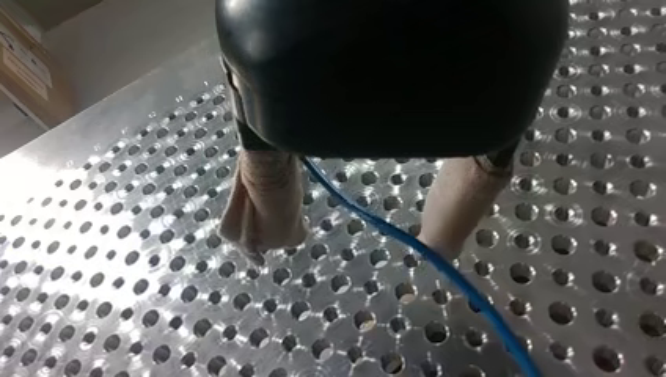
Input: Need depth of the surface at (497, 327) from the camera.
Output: 0.17 metres
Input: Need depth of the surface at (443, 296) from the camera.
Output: 0.19 metres
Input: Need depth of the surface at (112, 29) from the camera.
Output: 1.93 metres
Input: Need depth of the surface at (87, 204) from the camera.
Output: 0.28 metres
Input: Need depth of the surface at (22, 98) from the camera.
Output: 1.33 metres
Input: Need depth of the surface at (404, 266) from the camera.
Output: 0.20 metres
